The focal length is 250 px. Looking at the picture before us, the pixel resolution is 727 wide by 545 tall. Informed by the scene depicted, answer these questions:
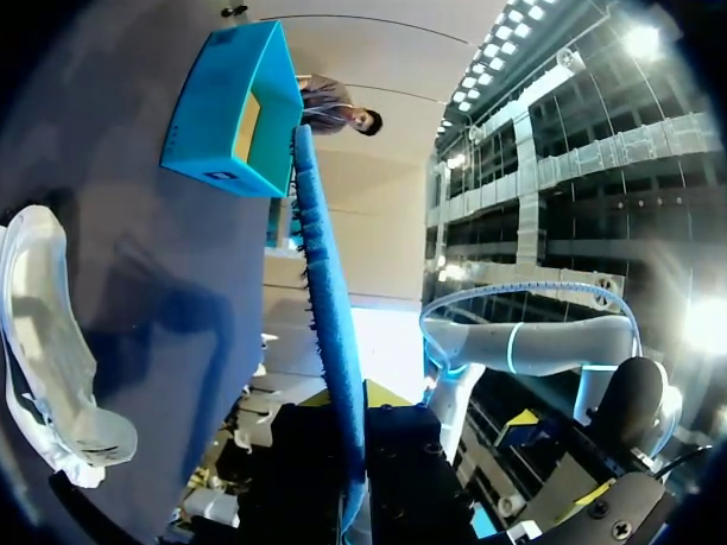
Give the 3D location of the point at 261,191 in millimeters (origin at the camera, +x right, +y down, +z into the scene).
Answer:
(-244, -198, 553)

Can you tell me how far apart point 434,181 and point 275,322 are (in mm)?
5732

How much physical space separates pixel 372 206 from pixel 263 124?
1.92 m

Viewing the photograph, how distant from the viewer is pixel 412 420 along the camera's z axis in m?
0.07

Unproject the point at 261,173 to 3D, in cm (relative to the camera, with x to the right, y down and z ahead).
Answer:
(-28.4, -28.1, 63.0)

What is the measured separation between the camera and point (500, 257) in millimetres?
4551

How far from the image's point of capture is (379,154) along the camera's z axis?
2544 mm

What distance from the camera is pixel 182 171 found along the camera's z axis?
1.065 feet

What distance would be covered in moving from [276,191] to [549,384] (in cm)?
471.0

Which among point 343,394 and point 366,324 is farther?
point 366,324

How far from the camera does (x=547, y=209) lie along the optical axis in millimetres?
3495

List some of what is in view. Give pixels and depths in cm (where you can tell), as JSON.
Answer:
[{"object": "insole", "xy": [332, 350], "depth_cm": 6.6}, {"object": "shoe", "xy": [40, 337]}]

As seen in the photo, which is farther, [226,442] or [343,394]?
[226,442]

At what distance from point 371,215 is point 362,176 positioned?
1.463 feet

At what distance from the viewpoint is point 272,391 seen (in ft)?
6.64

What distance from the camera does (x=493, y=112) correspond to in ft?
13.91

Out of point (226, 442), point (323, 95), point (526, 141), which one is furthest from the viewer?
point (526, 141)

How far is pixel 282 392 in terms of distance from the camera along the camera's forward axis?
2069 mm
